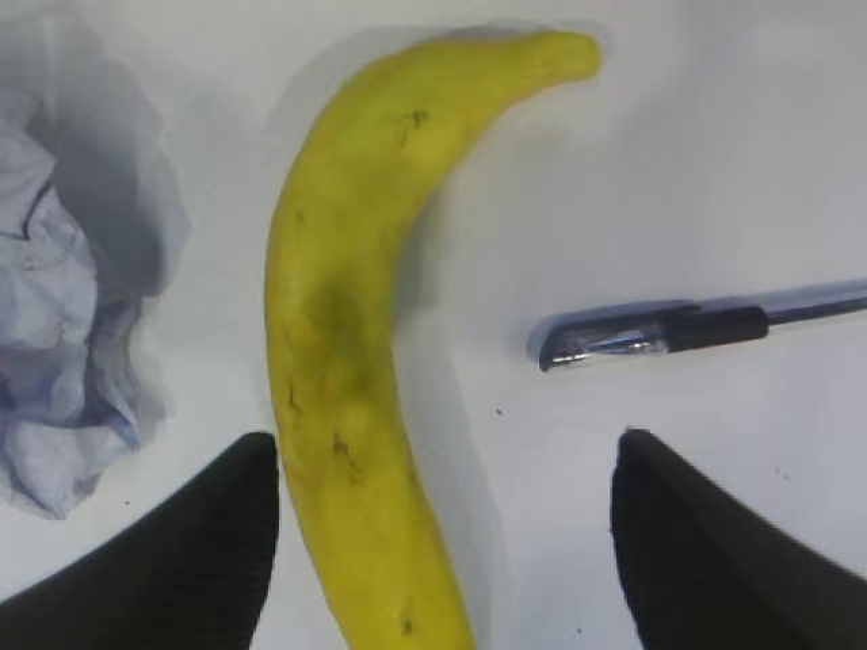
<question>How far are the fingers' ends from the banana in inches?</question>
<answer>about 3.0 inches</answer>
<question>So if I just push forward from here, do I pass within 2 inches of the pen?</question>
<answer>no</answer>
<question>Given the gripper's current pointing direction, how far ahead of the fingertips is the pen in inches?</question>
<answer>about 3.0 inches</answer>
